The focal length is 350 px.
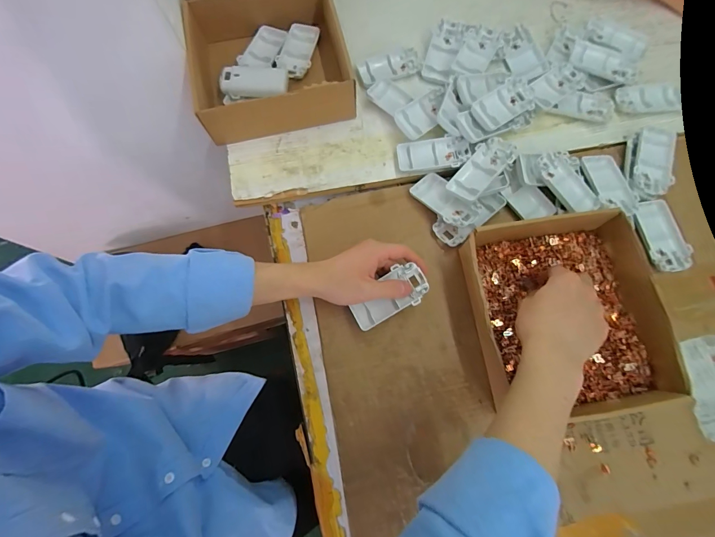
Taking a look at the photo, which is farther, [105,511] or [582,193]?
[582,193]

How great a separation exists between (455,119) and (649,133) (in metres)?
0.26

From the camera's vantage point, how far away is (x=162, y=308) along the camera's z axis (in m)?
0.36

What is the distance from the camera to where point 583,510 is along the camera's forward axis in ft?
1.19

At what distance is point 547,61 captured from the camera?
50.0 centimetres

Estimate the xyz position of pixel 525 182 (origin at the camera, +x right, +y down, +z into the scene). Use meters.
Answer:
(0.217, -0.111, 0.449)

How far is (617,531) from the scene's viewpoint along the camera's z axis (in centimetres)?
35.9

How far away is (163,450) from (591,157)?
664 millimetres

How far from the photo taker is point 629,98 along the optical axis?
0.49 m

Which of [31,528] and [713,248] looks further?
[713,248]

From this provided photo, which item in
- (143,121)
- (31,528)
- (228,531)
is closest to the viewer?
(31,528)

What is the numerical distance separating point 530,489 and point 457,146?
0.39 meters

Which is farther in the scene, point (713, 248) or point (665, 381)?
point (713, 248)

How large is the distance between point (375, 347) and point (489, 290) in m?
0.15

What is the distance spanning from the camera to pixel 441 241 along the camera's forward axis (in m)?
0.45

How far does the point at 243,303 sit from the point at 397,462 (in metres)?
0.25

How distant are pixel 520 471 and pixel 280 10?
2.064 ft

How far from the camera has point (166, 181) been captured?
27.82 inches

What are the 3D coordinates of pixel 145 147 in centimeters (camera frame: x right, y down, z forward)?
(-38.6, -22.0, 63.2)

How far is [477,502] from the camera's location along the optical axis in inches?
9.47

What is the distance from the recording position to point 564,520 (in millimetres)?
364

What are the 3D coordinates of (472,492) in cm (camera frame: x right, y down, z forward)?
(8.2, 16.0, 24.9)

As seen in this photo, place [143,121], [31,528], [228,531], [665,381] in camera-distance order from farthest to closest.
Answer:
[143,121]
[228,531]
[665,381]
[31,528]
